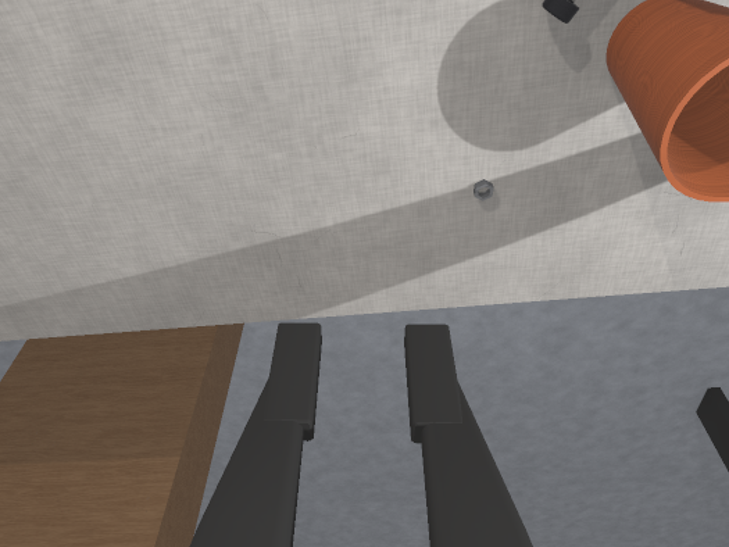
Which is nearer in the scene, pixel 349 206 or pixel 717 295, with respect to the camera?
pixel 349 206

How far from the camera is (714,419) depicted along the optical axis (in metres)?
1.993

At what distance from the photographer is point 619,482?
249.2 centimetres

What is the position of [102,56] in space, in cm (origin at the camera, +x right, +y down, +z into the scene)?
(-16.7, -13.9, 33.3)

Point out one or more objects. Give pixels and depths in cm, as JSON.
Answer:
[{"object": "cup", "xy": [725, 113], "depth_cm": 30.2}, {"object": "nut", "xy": [483, 185], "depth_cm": 38.8}]

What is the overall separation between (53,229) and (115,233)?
0.050 m

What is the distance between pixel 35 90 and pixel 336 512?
2.737m

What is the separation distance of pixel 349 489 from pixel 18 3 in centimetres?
255.6

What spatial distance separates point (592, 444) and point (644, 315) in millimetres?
777

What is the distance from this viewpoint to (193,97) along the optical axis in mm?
351

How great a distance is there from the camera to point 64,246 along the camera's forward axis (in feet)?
1.427

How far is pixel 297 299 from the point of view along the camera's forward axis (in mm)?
474

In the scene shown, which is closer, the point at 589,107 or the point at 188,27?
the point at 188,27

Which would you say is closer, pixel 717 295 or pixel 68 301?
pixel 68 301

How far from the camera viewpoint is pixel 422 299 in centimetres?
47.3

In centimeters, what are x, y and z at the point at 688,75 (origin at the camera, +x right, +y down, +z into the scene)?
(14.3, -8.8, 24.0)

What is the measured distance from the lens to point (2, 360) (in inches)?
76.68

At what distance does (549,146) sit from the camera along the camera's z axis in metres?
0.376
